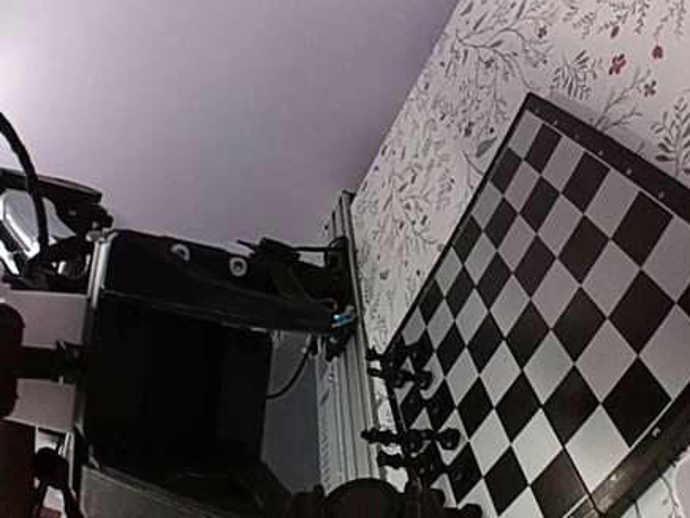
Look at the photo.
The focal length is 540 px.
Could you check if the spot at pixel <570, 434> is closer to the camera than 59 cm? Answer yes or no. yes
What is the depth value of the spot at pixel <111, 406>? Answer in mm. about 157 mm
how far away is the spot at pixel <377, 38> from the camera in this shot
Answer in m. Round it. about 0.74 m
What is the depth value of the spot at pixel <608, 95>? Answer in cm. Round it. about 33 cm
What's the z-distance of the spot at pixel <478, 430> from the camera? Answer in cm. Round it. about 33 cm
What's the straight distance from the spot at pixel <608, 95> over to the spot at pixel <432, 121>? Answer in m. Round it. about 0.30 m
